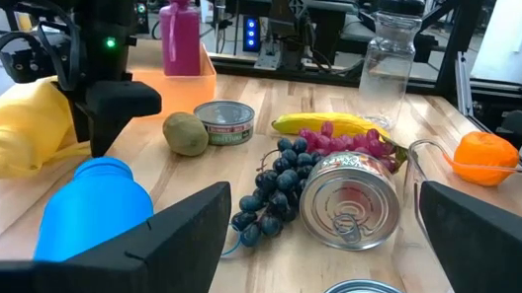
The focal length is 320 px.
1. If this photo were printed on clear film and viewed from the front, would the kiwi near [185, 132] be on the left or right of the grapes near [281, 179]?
Left
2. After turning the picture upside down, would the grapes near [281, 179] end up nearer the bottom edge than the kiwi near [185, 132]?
No
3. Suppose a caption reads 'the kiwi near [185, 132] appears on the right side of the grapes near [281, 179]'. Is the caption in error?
Yes
